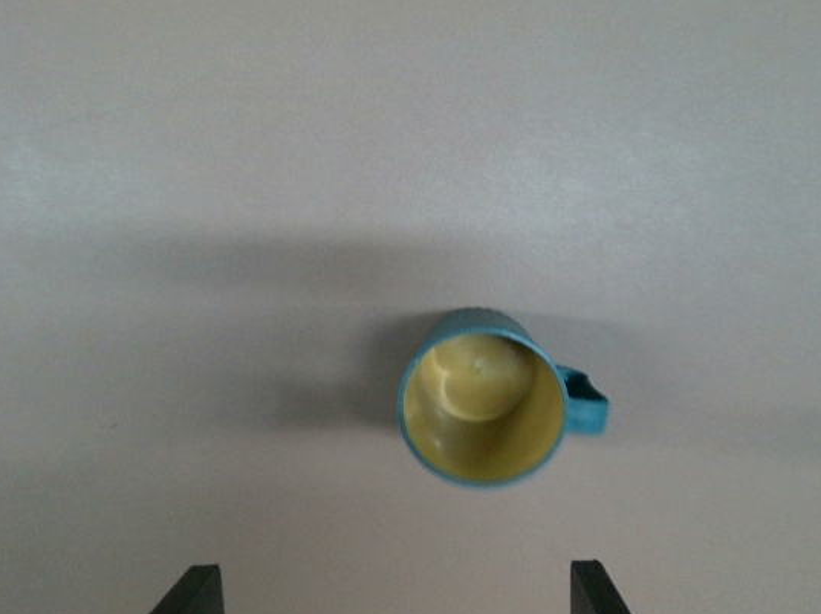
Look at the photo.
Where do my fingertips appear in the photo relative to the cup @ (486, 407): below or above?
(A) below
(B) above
A
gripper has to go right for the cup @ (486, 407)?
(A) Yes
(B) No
A
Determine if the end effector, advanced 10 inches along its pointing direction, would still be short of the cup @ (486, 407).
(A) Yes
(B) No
B
